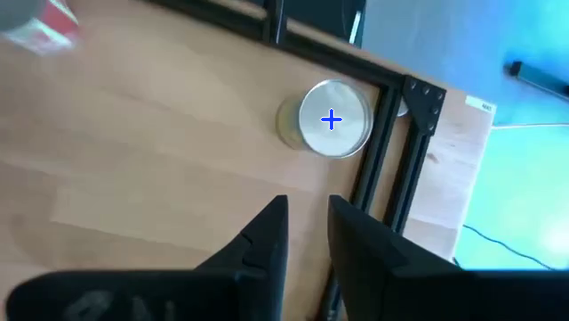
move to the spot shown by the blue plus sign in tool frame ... 1.2 inches to the right, 0.0 inches up and 5.4 inches forward
